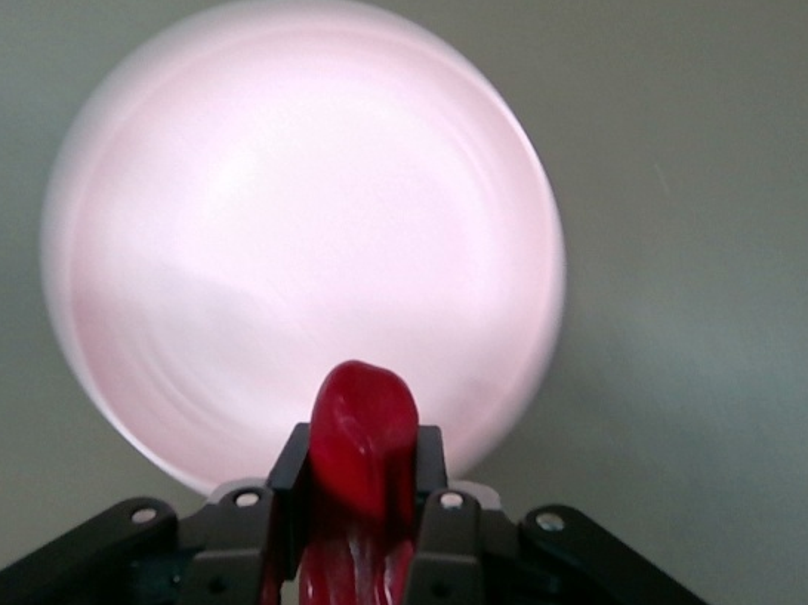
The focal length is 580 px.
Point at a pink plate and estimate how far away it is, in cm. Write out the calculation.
Location: (296, 191)
Endpoints: (43, 259), (556, 220)
Span in the image = sqrt((556 - 43)^2 + (259 - 220)^2) = 514 px
Physical span: about 21.6 cm
Distance = focal length * physical span / span in the image = 580 * 21.6 / 514 = 24.4 cm
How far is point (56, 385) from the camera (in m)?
0.241
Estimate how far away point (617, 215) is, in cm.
25.2
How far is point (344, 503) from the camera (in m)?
0.133
